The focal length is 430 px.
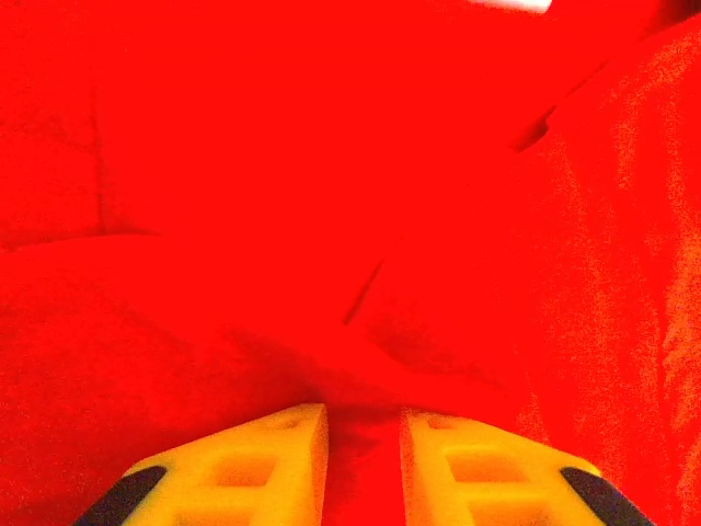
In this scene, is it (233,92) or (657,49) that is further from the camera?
(657,49)

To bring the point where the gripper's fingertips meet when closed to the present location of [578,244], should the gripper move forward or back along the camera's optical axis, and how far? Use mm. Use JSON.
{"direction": "forward", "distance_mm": 27}

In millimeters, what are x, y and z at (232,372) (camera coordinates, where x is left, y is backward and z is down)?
(26, -91, 23)

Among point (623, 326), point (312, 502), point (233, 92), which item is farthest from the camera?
point (623, 326)

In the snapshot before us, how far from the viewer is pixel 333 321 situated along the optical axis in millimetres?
98

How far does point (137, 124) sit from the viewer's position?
0.09 metres

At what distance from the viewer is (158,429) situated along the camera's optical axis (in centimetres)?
8.6

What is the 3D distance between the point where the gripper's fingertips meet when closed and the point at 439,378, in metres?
0.02

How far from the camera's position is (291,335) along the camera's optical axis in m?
0.09

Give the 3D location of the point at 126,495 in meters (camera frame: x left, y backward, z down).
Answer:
(0.031, -0.057, 0.031)

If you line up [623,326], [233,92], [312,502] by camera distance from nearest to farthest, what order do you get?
[312,502] < [233,92] < [623,326]

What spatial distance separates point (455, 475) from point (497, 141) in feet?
0.27

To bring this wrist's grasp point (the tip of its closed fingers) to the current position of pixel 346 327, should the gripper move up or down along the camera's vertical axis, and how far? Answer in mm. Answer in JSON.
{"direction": "up", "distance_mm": 20}

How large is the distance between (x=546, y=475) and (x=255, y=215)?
73 mm

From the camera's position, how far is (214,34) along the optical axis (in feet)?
0.30

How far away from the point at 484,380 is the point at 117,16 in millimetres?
113

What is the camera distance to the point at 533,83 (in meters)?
0.12

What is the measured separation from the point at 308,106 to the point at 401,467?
3.26 inches

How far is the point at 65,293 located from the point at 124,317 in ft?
0.04

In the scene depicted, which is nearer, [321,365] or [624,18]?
[321,365]

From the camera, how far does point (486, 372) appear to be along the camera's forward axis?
4.21 inches

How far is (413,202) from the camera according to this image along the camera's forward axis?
4.19 inches

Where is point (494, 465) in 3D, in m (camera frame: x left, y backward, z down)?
(-0.023, -0.070, 0.033)

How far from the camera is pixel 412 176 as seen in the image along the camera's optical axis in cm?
10.7

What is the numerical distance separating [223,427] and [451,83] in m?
0.10

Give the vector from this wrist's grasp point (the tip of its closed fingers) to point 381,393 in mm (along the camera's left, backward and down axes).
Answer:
(-4, -4, -6)
